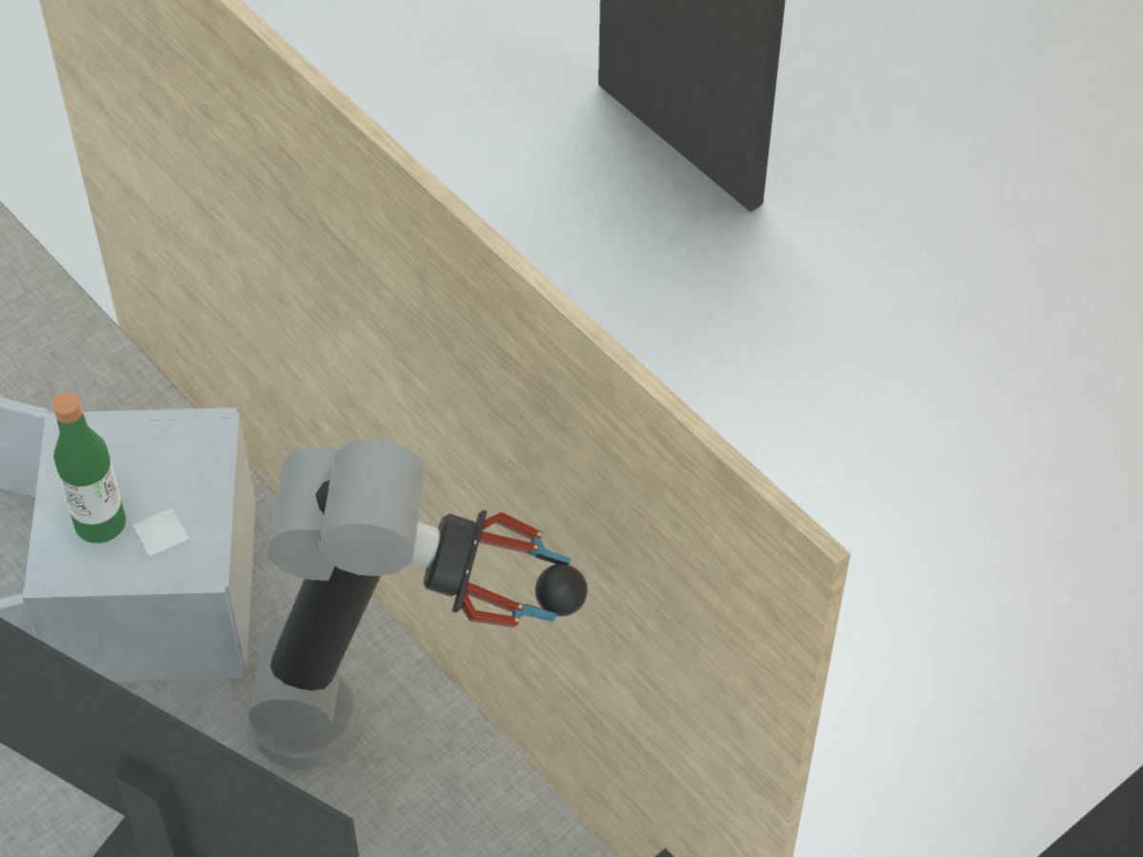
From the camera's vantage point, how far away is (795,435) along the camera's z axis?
3.736 m

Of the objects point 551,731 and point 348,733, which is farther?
point 551,731

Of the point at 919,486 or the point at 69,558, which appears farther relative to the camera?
the point at 919,486

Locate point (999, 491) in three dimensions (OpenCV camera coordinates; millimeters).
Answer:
(688, 102, 3672)

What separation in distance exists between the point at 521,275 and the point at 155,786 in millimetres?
663

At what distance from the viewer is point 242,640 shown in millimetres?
2737

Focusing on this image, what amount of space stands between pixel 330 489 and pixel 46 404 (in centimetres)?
81.4

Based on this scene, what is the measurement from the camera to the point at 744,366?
382.1cm

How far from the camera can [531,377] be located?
259.6cm

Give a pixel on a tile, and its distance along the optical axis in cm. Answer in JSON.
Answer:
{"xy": [161, 533], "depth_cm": 265.1}

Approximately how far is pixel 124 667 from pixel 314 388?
24.18 inches

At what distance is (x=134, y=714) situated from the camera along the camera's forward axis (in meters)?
2.287

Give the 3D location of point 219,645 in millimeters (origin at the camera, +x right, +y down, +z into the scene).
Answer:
(-417, 257, 2703)

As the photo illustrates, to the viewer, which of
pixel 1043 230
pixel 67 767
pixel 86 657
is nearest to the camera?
pixel 67 767

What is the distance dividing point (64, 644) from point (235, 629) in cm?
20.2

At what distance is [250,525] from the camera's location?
284.9cm

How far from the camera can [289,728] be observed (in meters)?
2.634

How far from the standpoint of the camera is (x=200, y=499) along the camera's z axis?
8.819 feet
